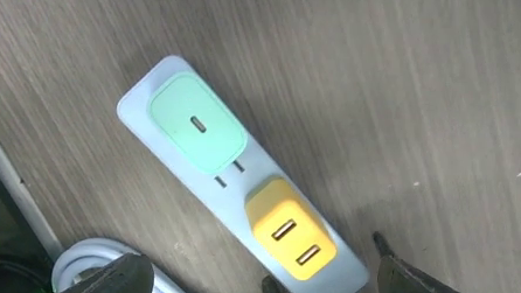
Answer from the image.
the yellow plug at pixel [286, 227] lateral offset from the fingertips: Right by 10 millimetres.
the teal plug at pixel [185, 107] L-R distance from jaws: Left by 32 millimetres.
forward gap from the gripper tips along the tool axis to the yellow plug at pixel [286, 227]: 49 millimetres.
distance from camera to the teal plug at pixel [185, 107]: 188 millimetres.
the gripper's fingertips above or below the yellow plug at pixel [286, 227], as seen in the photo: Below.
